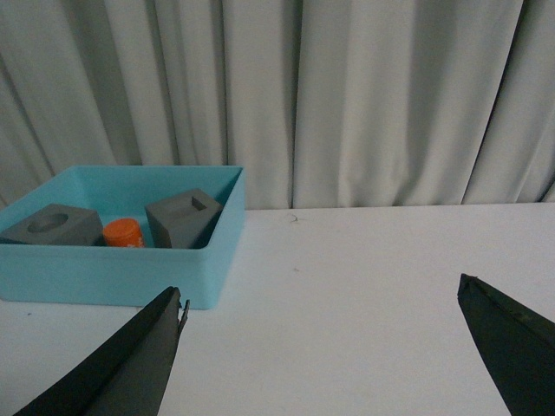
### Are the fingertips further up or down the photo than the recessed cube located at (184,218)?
down

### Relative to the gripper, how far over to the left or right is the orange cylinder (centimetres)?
left 21.5 centimetres

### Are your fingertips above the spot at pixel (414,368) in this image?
yes

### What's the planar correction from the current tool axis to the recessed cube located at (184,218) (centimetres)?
left 14.0 centimetres; down 18.1 centimetres

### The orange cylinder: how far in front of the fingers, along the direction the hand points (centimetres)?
30.4 centimetres

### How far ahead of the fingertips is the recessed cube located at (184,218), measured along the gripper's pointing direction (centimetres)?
33.8 centimetres

